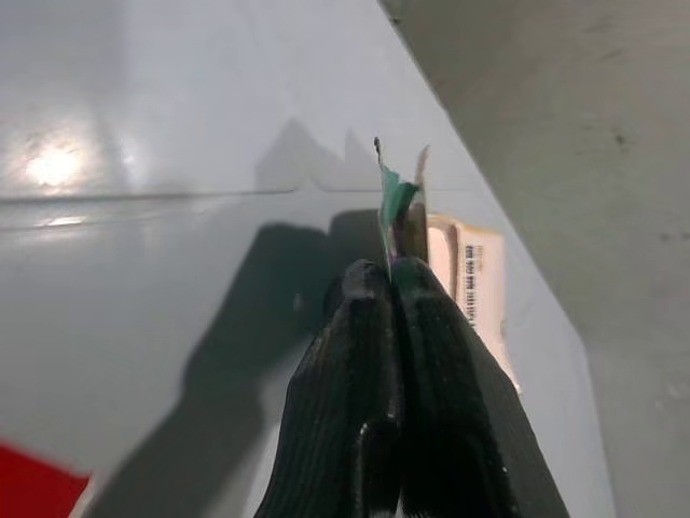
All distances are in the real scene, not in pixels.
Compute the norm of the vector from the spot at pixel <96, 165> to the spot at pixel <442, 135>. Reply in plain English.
Roughly 23.7 centimetres.
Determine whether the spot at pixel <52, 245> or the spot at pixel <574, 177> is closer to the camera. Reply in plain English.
Looks like the spot at pixel <52, 245>.
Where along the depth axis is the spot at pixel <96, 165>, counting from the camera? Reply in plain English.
I'd estimate 9.1 centimetres.
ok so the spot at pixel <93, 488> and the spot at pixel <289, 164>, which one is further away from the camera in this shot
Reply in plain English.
The spot at pixel <289, 164> is the more distant one.
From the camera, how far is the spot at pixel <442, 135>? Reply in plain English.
Close to 28.8 centimetres.
